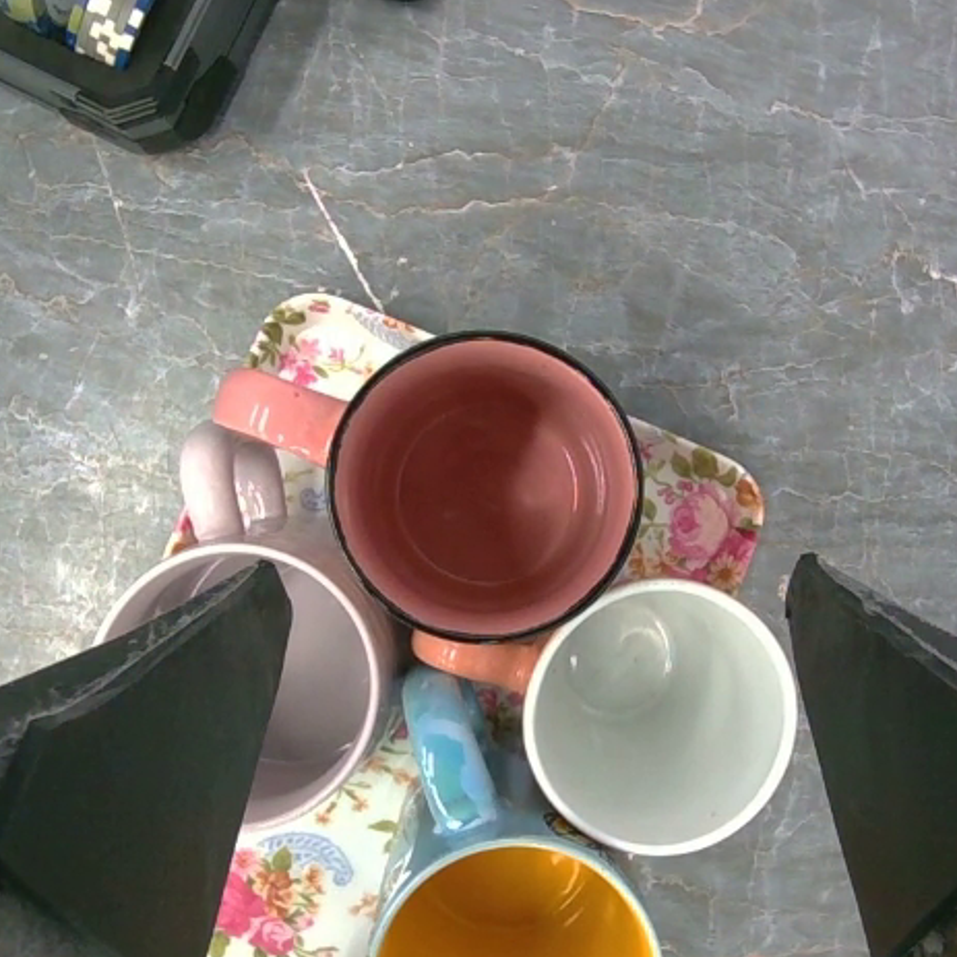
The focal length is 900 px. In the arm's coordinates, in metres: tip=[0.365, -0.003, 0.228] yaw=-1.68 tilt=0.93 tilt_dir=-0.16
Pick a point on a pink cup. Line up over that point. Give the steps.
Pink cup: at (486, 482)
Where the gripper would land: (514, 555)
Error right in the image ≈ -0.008 m
Error up in the image ≈ 0.022 m
Image right, in the arm's axes = (cos(yaw), sin(yaw)) = (cos(-1.68), sin(-1.68)) = (-0.109, -0.994)
Image up, in the arm's axes = (-sin(yaw), cos(yaw)) = (0.994, -0.109)
Move = error right × image right + error up × image up = -0.008 × (-0.109, -0.994) + 0.022 × (0.994, -0.109) = (0.023, 0.006) m
Goal = tip + move = (0.365, -0.003) + (0.023, 0.006) = (0.388, 0.003) m
Distance to move = √(0.023² + 0.006²) = 0.024 m
Lined up before moving (within 0.02 m)? 0.024 ≥ 0.02, so no
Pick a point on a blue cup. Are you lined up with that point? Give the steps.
Blue cup: at (511, 924)
Where the gripper would land: (514, 555)
Error right in the image ≈ 0.001 m
Error up in the image ≈ -0.147 m
Image right, in the arm's axes = (cos(yaw), sin(yaw)) = (cos(-1.68), sin(-1.68)) = (-0.109, -0.994)
Image up, in the arm's axes = (-sin(yaw), cos(yaw)) = (0.994, -0.109)
Move = error right × image right + error up × image up = 0.001 × (-0.109, -0.994) + (-0.147) × (0.994, -0.109) = (-0.146, 0.015) m
Goal = tip + move = (0.365, -0.003) + (-0.146, 0.015) = (0.219, 0.012) m
Distance to move = √((-0.146)² + 0.015²) = 0.147 m
Lined up (within 0.02 m)? 0.147 ≥ 0.02, so no
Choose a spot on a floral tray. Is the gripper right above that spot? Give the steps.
Floral tray: at (714, 503)
Where the gripper would land: (514, 555)
Error right in the image ≈ 0.085 m
Error up in the image ≈ 0.018 m
Image right, in the arm's axes = (cos(yaw), sin(yaw)) = (cos(-1.68), sin(-1.68)) = (-0.109, -0.994)
Image up, in the arm's axes = (-sin(yaw), cos(yaw)) = (0.994, -0.109)
Move = error right × image right + error up × image up = 0.085 × (-0.109, -0.994) + 0.018 × (0.994, -0.109) = (0.009, -0.086) m
Goal = tip + move = (0.365, -0.003) + (0.009, -0.086) = (0.374, -0.089) m
Distance to move = √(0.009² + (-0.086)²) = 0.086 m
Lined up (within 0.02 m)? 0.086 ≥ 0.02, so no
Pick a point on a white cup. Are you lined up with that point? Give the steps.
White cup: at (664, 712)
Where the gripper would land: (514, 555)
Error right in the image ≈ 0.060 m
Error up in the image ≈ -0.064 m
Image right, in the arm's axes = (cos(yaw), sin(yaw)) = (cos(-1.68), sin(-1.68)) = (-0.109, -0.994)
Image up, in the arm's axes = (-sin(yaw), cos(yaw)) = (0.994, -0.109)
Move = error right × image right + error up × image up = 0.060 × (-0.109, -0.994) + (-0.064) × (0.994, -0.109) = (-0.070, -0.053) m
Goal = tip + move = (0.365, -0.003) + (-0.070, -0.053) = (0.295, -0.056) m
Distance to move = √((-0.070)² + (-0.053)²) = 0.088 m
Lined up (within 0.02 m)? 0.088 ≥ 0.02, so no
